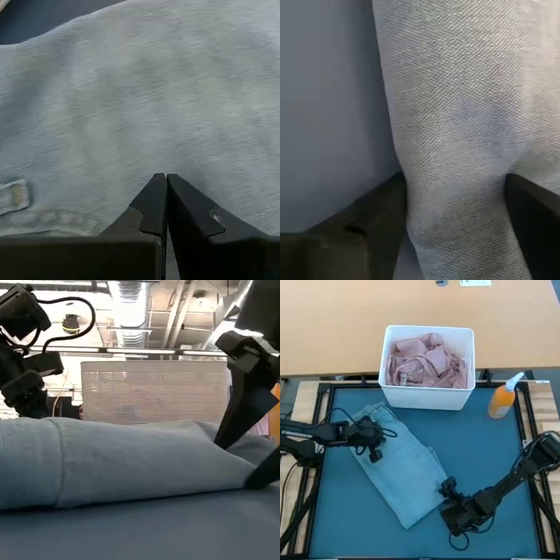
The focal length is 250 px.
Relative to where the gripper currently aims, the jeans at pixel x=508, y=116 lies 2 cm right and 3 cm up.
